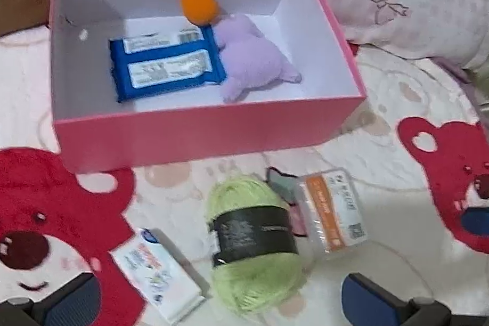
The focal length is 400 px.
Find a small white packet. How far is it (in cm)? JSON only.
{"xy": [159, 275], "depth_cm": 34.2}
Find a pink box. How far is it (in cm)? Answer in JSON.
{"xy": [207, 133], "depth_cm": 35.6}
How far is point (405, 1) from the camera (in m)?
0.457
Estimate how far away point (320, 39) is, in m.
0.412
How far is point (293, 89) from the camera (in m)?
0.464
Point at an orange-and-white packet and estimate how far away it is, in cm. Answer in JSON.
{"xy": [329, 210], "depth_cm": 38.5}
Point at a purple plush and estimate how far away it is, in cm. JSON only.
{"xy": [256, 61], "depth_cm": 42.8}
